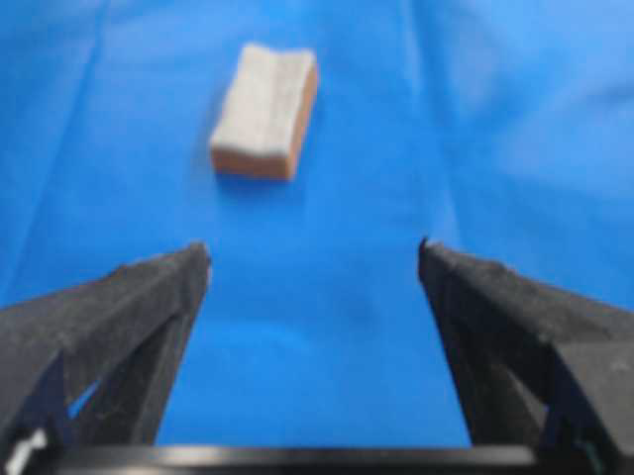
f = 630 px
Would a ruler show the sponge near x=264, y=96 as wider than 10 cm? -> no
